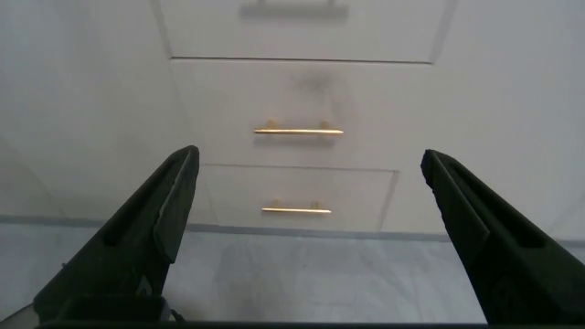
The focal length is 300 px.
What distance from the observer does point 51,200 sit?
712 millimetres

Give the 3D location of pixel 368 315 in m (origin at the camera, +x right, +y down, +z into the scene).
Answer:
(0.176, 0.341, 0.669)

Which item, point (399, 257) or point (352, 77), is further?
point (399, 257)

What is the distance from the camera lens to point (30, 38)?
42.9 cm

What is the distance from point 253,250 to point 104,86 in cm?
52.2

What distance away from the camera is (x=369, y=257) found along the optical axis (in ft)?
2.525

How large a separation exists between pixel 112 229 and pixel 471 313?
0.802 meters

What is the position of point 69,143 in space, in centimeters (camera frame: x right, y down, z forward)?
(-43.5, -4.4, 57.4)

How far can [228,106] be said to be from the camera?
0.492 metres

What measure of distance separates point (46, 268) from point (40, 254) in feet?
0.182

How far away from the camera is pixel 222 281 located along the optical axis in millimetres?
740

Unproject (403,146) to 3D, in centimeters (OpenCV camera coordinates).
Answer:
(20.0, -3.3, 52.7)

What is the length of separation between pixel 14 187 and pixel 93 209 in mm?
175

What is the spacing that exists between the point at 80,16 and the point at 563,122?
2.463ft

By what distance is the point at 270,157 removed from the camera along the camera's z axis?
22.17 inches

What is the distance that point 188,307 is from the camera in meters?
0.698

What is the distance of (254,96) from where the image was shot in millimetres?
476

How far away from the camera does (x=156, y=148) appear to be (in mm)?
571

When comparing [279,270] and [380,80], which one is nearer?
[380,80]

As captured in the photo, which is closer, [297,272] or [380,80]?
[380,80]

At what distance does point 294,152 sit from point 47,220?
2.707 feet
